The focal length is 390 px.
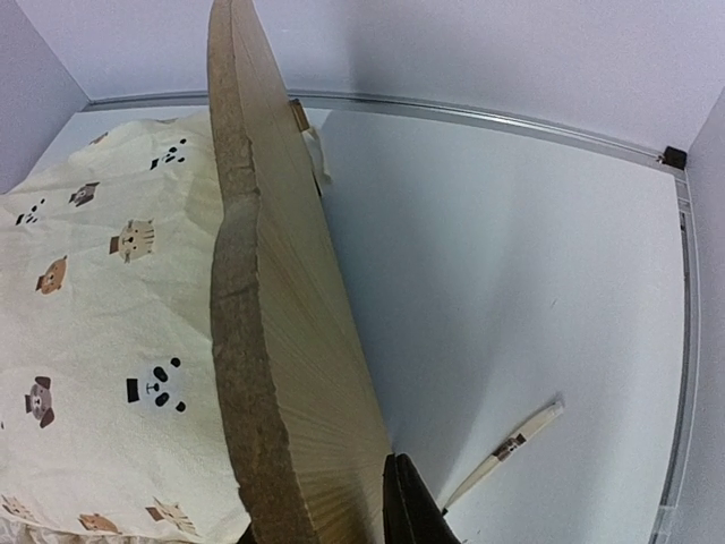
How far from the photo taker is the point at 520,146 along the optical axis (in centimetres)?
38.8

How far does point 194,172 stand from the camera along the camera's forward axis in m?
0.234

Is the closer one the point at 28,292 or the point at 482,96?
the point at 28,292

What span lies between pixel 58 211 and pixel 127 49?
1.657 ft

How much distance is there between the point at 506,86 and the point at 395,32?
0.477 ft

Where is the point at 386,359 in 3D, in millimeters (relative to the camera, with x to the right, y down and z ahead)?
(26, 71, 313)

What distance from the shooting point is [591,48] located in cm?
30.8

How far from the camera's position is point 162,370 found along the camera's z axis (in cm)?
17.6

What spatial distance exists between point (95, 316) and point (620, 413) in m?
0.379

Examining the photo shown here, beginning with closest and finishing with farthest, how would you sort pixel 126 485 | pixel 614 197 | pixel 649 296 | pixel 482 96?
pixel 126 485
pixel 649 296
pixel 614 197
pixel 482 96

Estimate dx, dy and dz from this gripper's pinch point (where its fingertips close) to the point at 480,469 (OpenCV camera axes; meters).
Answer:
(0.096, 0.097, 0.166)

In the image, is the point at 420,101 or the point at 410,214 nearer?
the point at 410,214

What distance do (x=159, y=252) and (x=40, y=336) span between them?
95 millimetres

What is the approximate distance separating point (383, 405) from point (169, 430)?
17.6cm

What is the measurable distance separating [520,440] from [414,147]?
31.2cm

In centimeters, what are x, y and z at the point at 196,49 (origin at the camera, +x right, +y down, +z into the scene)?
(-24.9, -35.1, 50.9)

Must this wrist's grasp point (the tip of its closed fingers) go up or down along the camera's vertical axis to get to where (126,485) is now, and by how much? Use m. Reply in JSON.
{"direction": "down", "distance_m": 0.058}

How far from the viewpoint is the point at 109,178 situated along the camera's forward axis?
250 millimetres

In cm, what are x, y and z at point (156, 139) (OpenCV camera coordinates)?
(-15.4, -10.3, 26.5)

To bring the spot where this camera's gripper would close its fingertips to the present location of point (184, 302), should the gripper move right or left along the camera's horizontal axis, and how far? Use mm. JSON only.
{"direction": "left", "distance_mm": 90}

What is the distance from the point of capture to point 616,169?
1.155 feet

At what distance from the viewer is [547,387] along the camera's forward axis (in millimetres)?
276

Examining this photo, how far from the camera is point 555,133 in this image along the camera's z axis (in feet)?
1.306

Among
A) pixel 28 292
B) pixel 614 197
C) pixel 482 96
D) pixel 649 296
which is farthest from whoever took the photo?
pixel 482 96

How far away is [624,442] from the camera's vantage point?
24.0cm

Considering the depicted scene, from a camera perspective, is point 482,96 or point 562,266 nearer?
point 562,266

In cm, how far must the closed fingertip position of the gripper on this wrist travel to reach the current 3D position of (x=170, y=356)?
12.8
